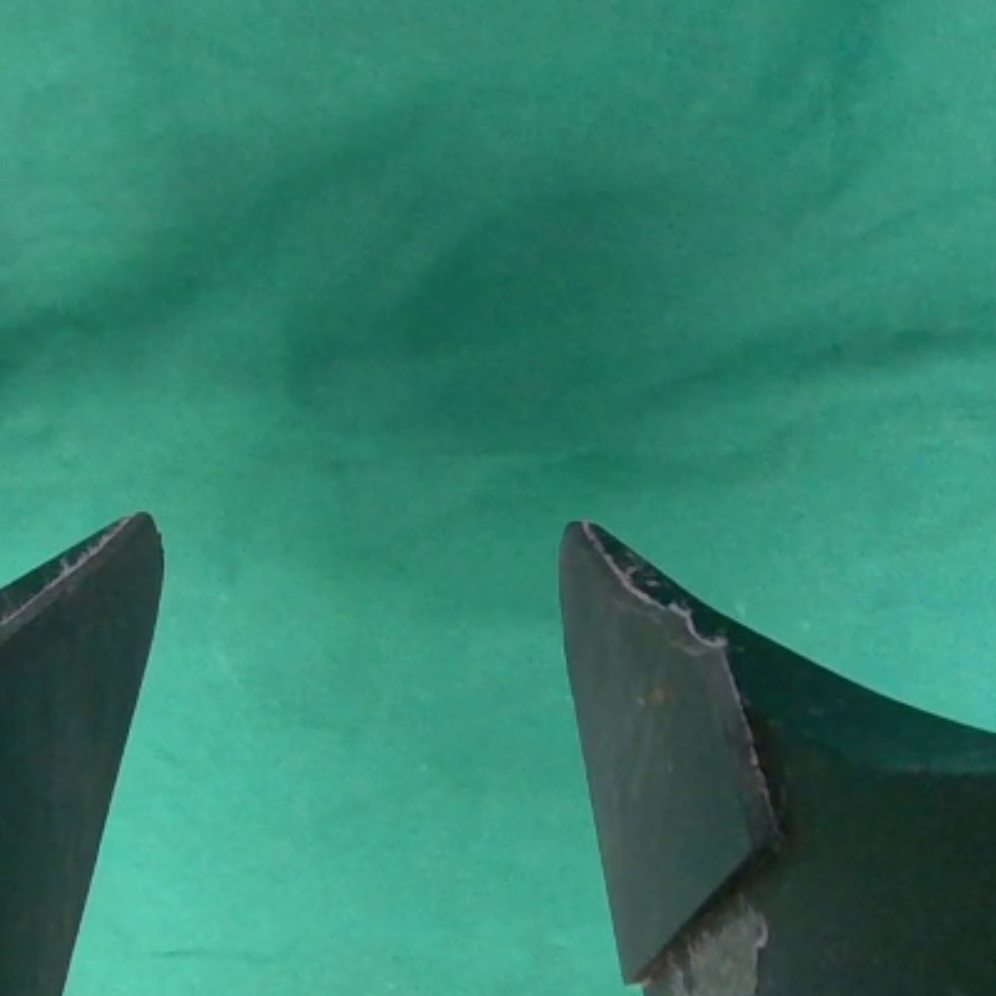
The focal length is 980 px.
The forward offset of the green cloth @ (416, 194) from the gripper's fingertips along the approach axis is 6.4 cm.
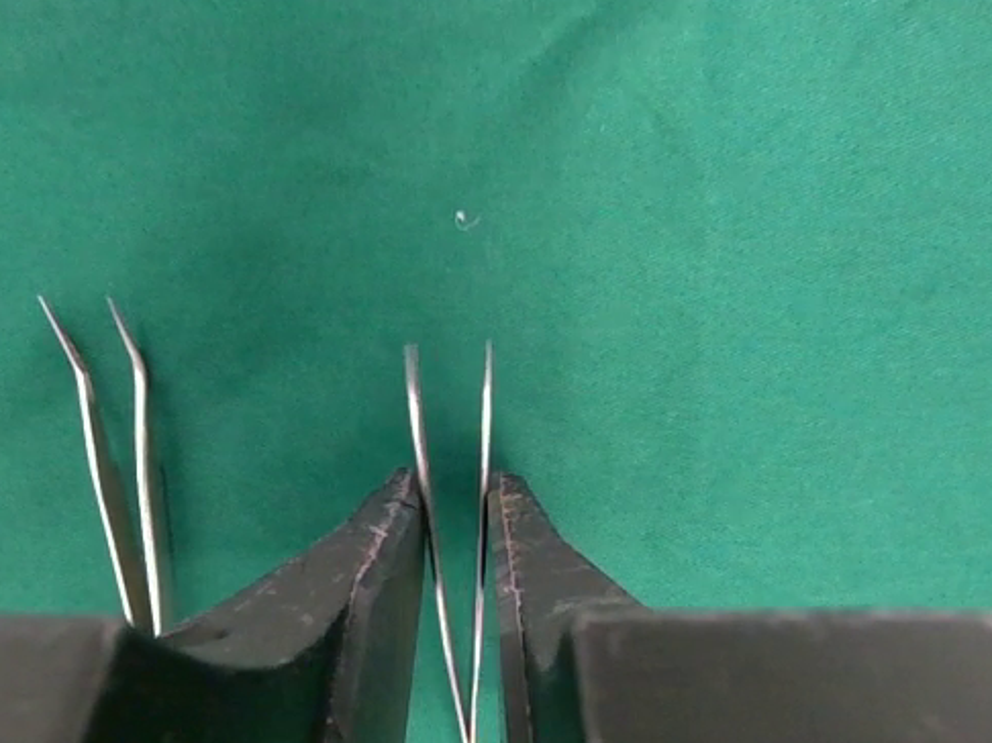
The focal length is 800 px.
The forward offset of the green cloth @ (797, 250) from the gripper's fingertips along the approach axis is 2.7 cm.
